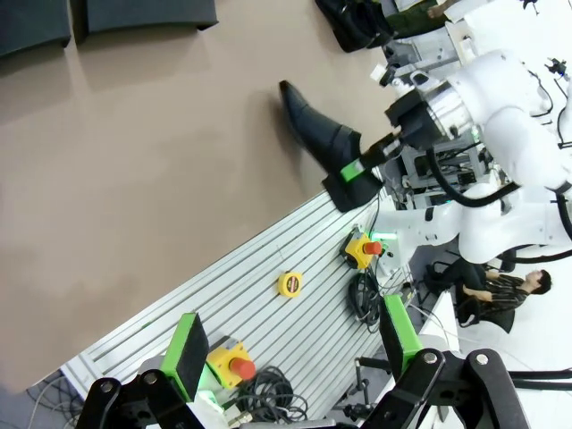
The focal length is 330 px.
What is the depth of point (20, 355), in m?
0.279
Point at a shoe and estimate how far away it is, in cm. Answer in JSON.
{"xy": [331, 142], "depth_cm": 54.2}
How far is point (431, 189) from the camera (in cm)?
280.8
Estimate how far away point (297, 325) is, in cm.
78.2
